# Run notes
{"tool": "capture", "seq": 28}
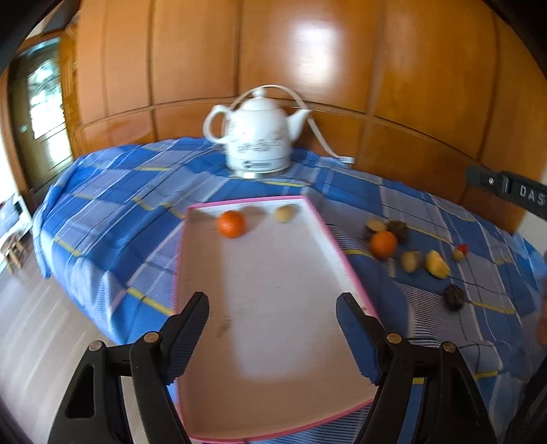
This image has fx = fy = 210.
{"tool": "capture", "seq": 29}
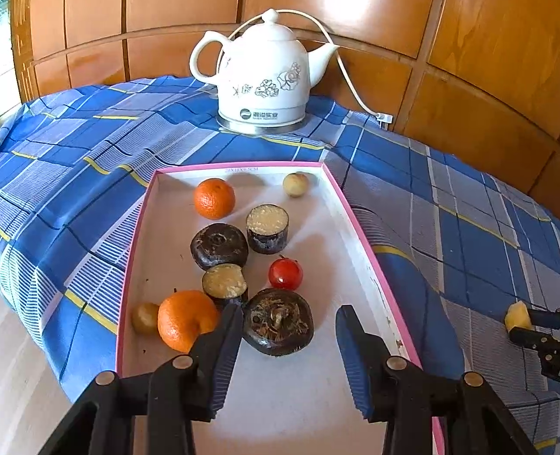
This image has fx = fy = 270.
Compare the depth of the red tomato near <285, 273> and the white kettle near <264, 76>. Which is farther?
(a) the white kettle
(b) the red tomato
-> a
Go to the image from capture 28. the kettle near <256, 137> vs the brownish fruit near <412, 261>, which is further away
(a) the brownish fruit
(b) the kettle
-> b
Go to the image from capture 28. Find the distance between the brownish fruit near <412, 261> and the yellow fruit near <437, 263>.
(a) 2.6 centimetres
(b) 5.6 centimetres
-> b
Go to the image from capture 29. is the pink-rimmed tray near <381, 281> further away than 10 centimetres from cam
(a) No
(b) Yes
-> b
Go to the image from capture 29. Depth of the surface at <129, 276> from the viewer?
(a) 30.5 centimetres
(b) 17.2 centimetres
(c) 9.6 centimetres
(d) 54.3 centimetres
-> b
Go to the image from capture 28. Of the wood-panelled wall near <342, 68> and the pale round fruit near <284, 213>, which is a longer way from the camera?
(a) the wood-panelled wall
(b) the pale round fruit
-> a
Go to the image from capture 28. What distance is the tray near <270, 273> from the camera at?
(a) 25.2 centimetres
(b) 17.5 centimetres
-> a
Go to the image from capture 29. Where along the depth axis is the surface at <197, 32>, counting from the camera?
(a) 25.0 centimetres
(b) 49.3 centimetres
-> b
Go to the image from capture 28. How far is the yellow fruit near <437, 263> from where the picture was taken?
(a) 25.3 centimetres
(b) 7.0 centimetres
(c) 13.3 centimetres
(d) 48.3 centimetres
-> a
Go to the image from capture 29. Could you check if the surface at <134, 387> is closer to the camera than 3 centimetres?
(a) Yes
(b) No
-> b
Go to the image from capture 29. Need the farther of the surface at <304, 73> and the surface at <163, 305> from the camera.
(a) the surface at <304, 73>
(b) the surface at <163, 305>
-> a
